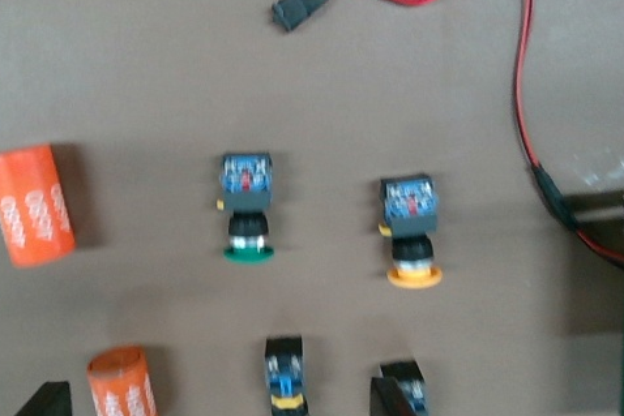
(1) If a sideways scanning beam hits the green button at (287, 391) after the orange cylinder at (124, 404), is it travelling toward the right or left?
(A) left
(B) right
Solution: (B) right
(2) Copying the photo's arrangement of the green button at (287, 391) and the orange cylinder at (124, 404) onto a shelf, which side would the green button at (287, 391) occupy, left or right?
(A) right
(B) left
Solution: (A) right
